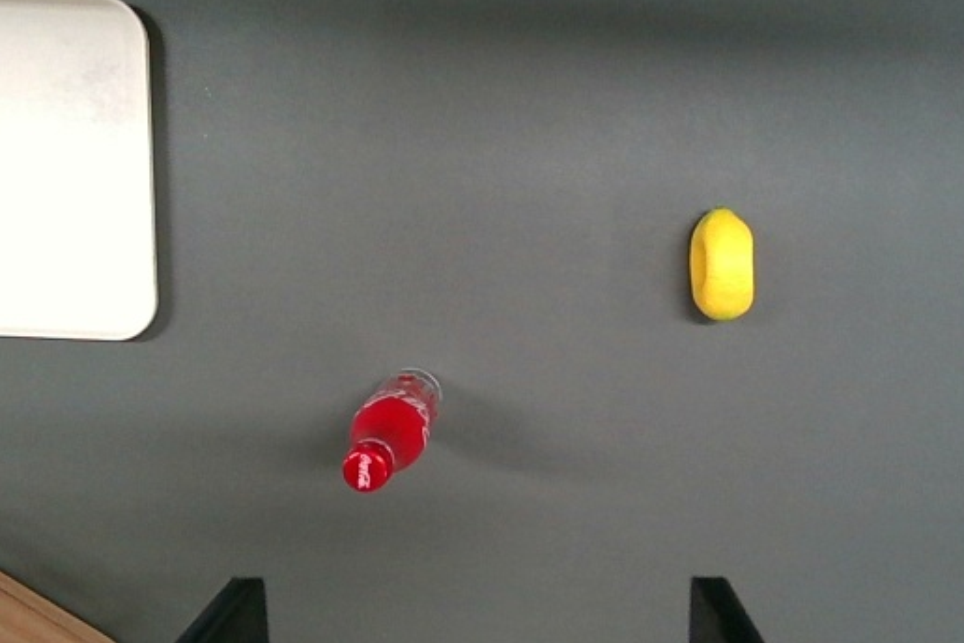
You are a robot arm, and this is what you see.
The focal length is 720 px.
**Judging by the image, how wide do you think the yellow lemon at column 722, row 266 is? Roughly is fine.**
Looks like 5 centimeters.

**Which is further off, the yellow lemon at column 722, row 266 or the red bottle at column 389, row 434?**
Farther: the yellow lemon

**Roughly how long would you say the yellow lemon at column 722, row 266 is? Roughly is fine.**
My estimate is 9 centimeters.

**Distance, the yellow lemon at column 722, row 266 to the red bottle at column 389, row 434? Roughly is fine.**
About 28 centimeters apart.

